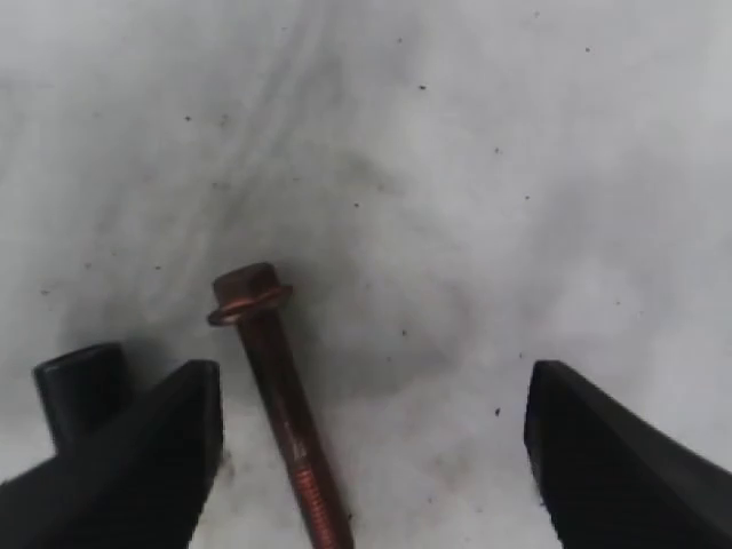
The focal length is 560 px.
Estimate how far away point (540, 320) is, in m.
0.15
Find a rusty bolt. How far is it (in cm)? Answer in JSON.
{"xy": [276, 400], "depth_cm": 13.3}
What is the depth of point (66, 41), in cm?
13.4
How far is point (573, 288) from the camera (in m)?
0.15
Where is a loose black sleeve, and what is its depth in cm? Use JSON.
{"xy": [79, 383], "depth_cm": 12.0}
